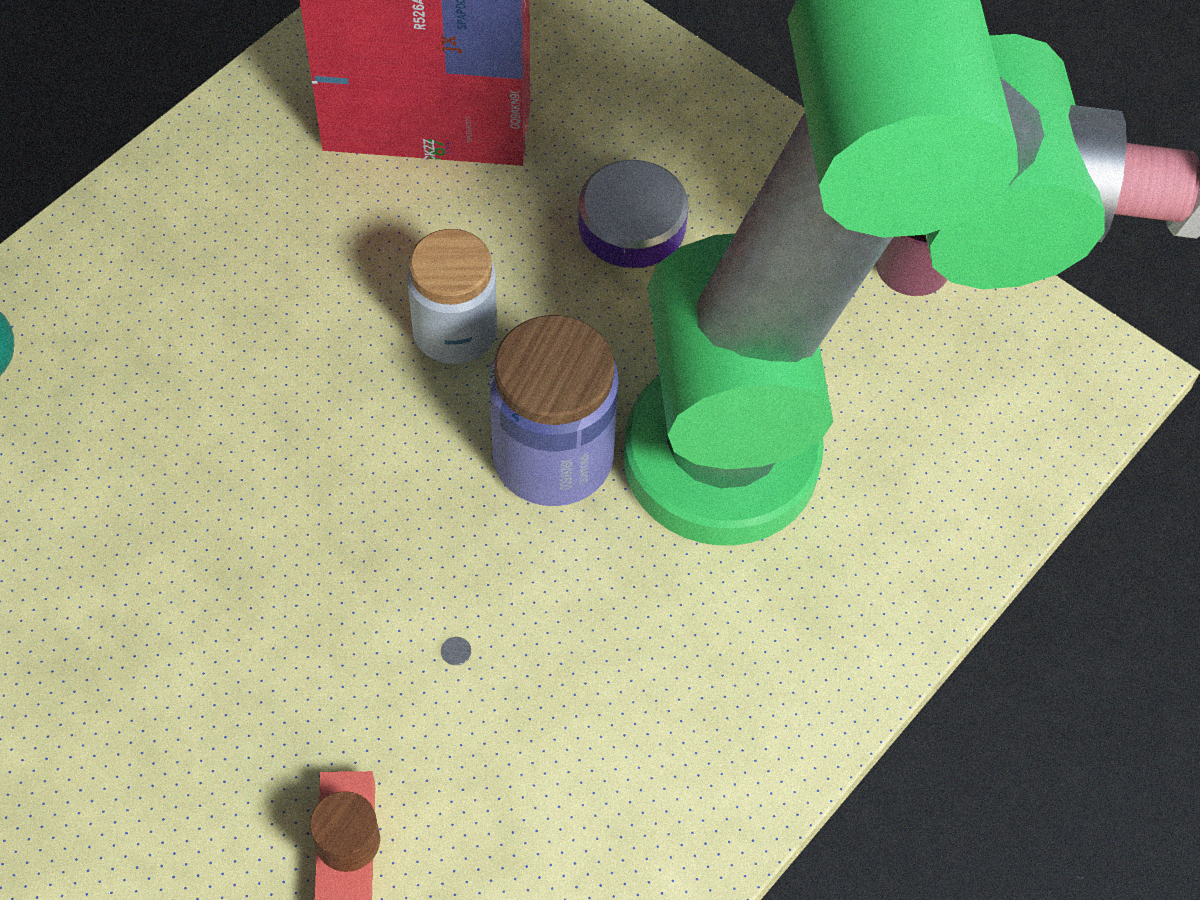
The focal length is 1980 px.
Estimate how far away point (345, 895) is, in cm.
126.6
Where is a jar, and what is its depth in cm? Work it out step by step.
Position in the image: (553, 410)
Edges: (491, 410), (616, 410)
Size in the image = 616 - 491 = 125 px
True size: about 8.6 cm
Depth = focal length * true size / size in the image = 1980 * 8.6 / 125 = 136.2 cm
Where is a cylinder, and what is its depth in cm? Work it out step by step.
Position in the image: (345, 831)
Edges: (336, 792), (353, 870)
Size in the image = sqrt((353 - 336)^2 + (870 - 792)^2) = 80 px
True size: about 5.1 cm
Depth = focal length * true size / size in the image = 1980 * 5.1 / 80 = 126.2 cm
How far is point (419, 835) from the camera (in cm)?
131.4
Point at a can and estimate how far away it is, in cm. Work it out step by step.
Position in the image: (632, 213)
Edges: (578, 214), (687, 214)
Size in the image = 687 - 578 = 109 px
True size: about 8.4 cm
Depth = focal length * true size / size in the image = 1980 * 8.4 / 109 = 152.6 cm
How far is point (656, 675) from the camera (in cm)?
137.5
